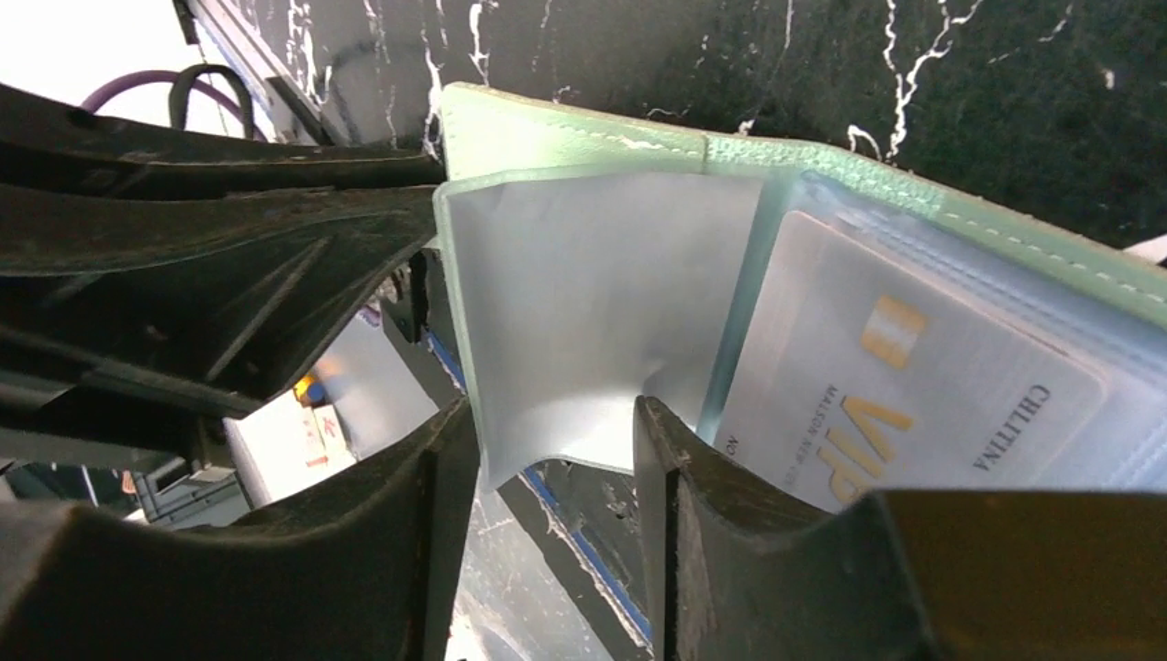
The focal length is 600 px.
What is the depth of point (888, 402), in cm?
10.2
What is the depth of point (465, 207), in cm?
11.7
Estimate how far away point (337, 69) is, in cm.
28.8
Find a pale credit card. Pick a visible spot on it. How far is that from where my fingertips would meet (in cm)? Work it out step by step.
Where the fingertips would meet: pixel (552, 407), depth ≈ 14.9 cm
Pale credit card: pixel (902, 391), depth ≈ 9.9 cm
Forward = object depth - fingertip depth = 9.9 - 14.9 = -5.0 cm
Right of the fingertips ≈ 6.1 cm
Down from the fingertips ≈ -0.8 cm
Distance = √(forward² + right² + down²) = √((-5.0)² + 6.1² + (-0.8)²) = 7.9 cm
